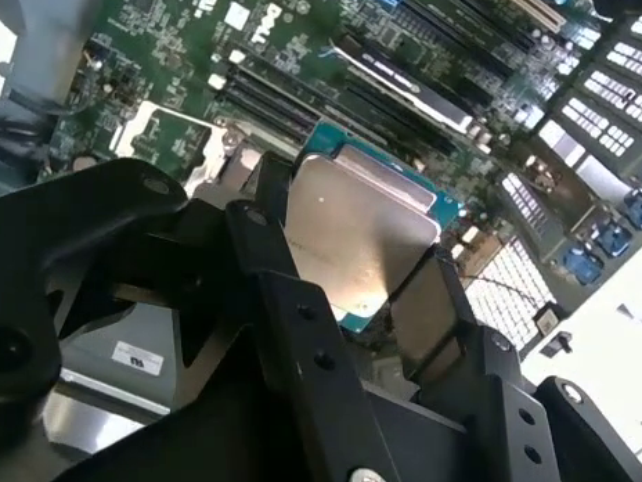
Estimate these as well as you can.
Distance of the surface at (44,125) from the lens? 39.8 cm
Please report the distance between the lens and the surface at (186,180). 39.3 cm
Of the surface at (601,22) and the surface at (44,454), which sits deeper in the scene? the surface at (601,22)
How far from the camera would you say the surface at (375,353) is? 44.5 cm
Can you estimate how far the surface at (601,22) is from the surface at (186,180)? 29.6 cm
